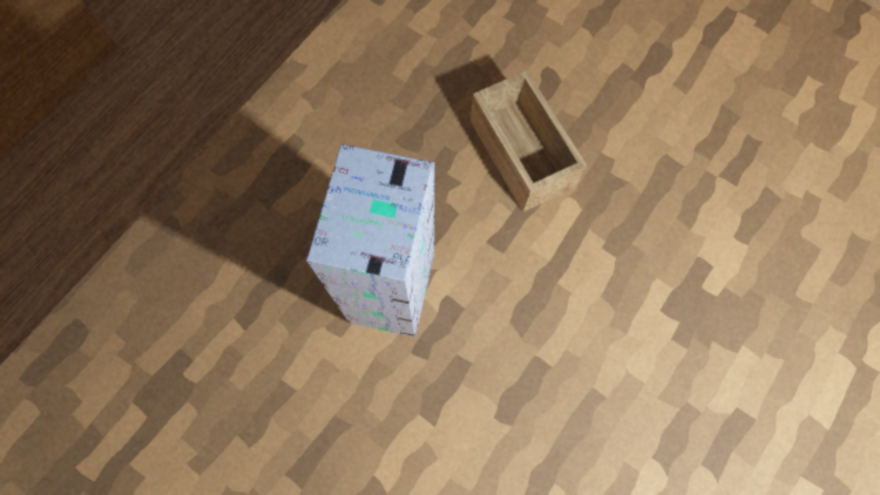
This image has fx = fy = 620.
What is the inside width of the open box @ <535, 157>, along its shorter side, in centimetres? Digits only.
6
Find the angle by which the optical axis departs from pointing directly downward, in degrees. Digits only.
18
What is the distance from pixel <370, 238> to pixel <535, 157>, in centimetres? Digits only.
34
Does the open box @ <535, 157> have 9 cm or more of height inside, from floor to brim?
No
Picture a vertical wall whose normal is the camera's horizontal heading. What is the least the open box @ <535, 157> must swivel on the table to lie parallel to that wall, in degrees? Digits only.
63
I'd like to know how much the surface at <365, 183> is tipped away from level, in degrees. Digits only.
0
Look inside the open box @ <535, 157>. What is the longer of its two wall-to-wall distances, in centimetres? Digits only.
12
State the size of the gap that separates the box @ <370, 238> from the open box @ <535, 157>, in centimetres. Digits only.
12
